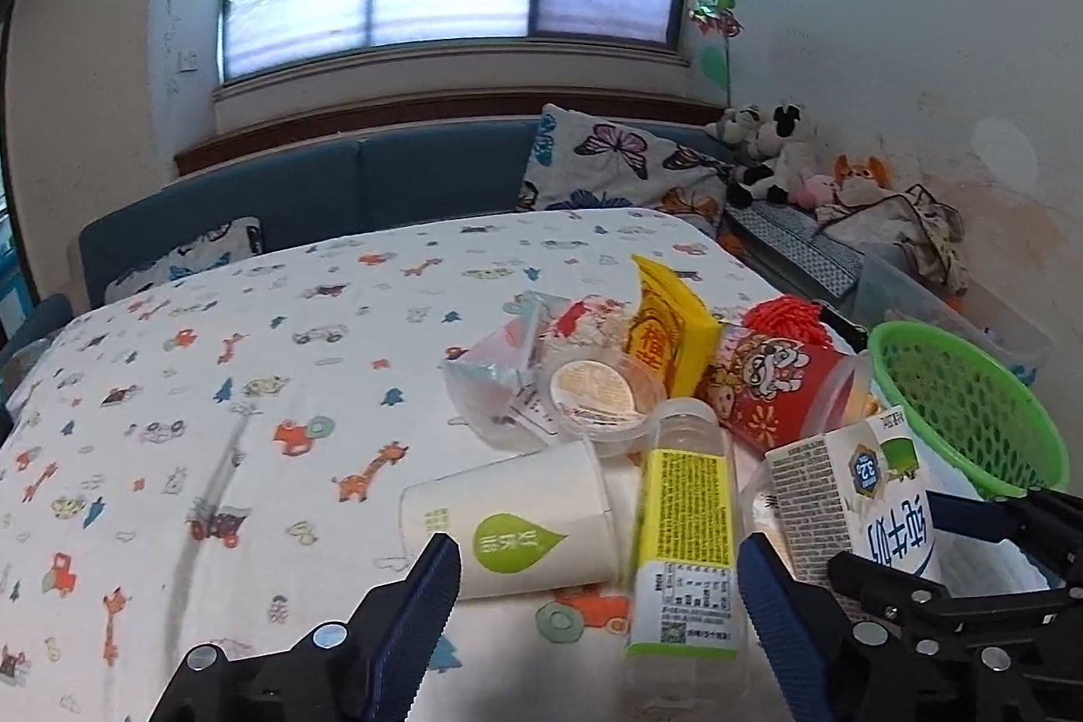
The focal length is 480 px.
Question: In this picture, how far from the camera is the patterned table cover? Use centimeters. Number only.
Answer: 23.7

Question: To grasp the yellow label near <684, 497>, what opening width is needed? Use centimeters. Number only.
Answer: 3.8

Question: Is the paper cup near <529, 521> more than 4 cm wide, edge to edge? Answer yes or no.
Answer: yes

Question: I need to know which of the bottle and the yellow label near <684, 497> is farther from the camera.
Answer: yellow label

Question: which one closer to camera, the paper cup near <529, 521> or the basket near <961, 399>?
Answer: paper cup

